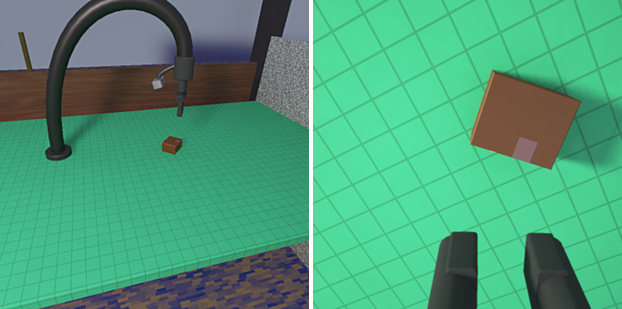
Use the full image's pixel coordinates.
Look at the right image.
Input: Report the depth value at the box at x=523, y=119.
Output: Maybe 20.8 cm.
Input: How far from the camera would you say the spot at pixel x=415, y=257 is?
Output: About 29.5 cm.
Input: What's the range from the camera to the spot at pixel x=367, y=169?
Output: Looks like 26.6 cm.
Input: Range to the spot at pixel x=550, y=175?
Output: Looks like 26.1 cm.
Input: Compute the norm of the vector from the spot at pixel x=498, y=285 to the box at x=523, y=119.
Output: Approximately 18.6 cm.
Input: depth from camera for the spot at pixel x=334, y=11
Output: Its depth is about 22.5 cm.
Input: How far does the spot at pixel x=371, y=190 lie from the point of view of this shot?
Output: Somewhere near 27.3 cm.
